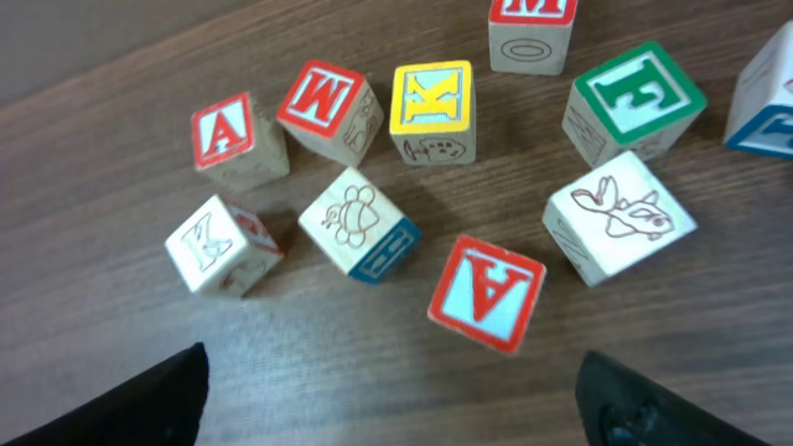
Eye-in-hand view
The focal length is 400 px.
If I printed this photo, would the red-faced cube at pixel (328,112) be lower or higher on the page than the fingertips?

higher

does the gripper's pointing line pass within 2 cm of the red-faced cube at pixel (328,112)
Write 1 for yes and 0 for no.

0

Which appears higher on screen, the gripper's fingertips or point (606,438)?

the gripper's fingertips

